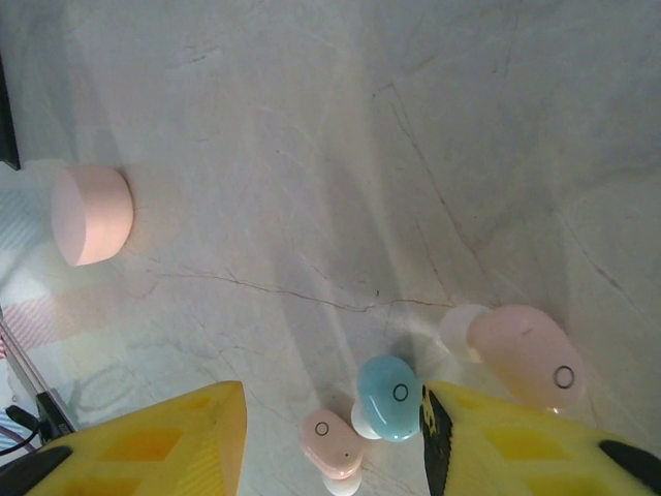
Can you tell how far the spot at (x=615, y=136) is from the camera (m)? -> 0.068 m
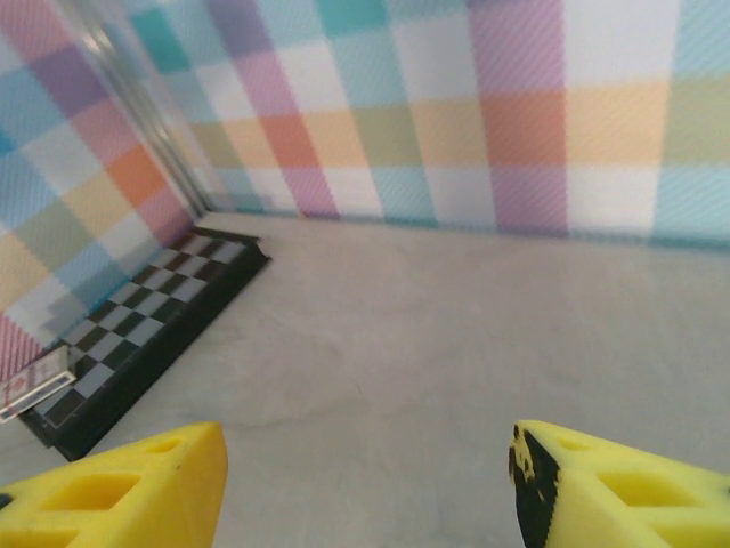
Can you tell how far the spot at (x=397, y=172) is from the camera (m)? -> 0.621 m
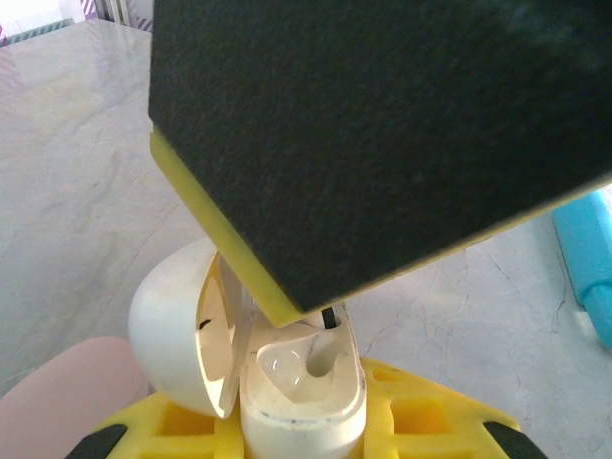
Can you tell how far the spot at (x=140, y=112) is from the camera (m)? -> 0.365 m
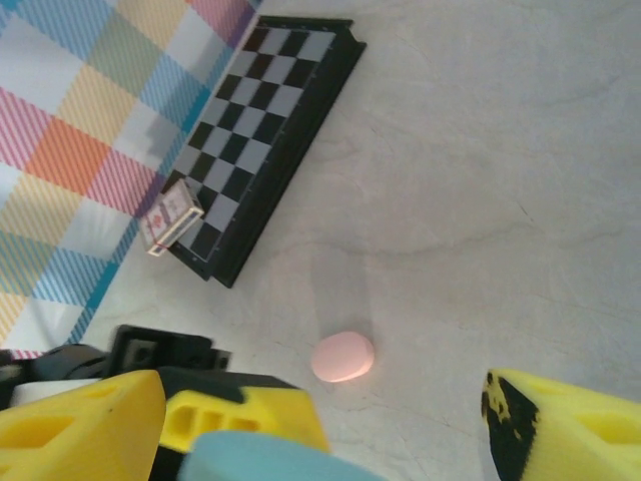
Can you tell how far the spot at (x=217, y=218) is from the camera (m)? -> 0.481 m
